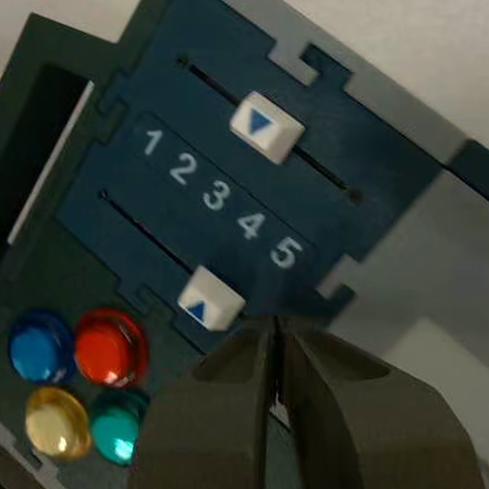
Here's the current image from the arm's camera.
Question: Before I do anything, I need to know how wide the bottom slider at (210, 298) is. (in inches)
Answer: 0.8 in

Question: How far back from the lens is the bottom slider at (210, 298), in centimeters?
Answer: 14.8 cm

